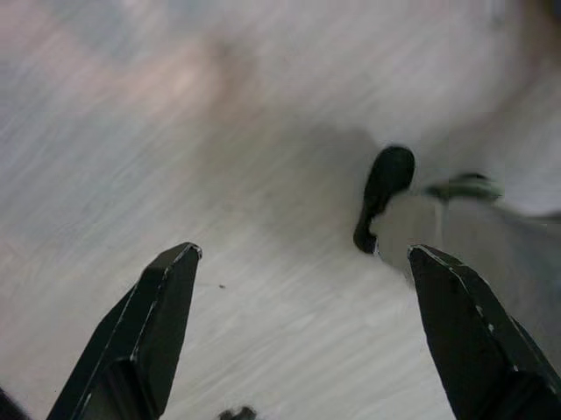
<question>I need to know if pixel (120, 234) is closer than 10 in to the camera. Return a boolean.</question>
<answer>False</answer>
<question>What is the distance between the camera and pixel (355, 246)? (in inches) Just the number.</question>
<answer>23.4</answer>
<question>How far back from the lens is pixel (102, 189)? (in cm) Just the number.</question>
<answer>57.1</answer>
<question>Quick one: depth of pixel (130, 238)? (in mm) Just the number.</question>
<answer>597</answer>
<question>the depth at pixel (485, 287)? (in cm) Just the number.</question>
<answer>8.2</answer>
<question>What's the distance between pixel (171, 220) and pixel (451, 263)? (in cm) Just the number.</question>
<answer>54.6</answer>
